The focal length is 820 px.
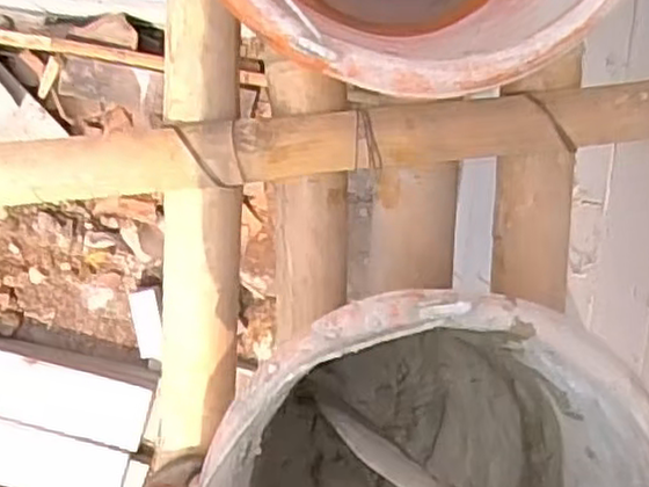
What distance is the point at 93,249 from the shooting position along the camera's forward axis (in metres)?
2.67

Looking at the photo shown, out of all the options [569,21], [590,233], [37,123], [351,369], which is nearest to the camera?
[569,21]

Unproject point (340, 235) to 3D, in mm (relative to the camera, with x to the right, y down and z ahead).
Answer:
(11, -6, 605)

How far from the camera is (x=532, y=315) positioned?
17.00 inches

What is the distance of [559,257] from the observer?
62.0cm

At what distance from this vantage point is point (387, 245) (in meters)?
0.61

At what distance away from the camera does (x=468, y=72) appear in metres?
0.41

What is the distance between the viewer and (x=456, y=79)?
411mm

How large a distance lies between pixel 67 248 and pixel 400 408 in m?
2.27

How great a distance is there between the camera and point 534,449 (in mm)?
552

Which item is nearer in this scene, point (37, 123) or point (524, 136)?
point (524, 136)

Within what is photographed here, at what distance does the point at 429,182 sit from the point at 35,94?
217.5 centimetres

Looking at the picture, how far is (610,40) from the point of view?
135.7 cm

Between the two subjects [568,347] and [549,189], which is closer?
[568,347]

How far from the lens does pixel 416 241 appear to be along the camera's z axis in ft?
1.98

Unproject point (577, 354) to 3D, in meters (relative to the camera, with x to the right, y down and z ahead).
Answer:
(0.135, 0.059, 0.439)

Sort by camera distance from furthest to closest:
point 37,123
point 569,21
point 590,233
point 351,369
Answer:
point 37,123
point 590,233
point 351,369
point 569,21

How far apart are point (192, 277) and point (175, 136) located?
0.10 m

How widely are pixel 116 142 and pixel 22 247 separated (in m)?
2.27

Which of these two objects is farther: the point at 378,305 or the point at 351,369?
the point at 351,369

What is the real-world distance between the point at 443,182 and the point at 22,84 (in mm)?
2197

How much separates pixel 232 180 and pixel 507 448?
10.55 inches

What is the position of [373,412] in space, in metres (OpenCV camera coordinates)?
(0.034, 0.118, 0.573)
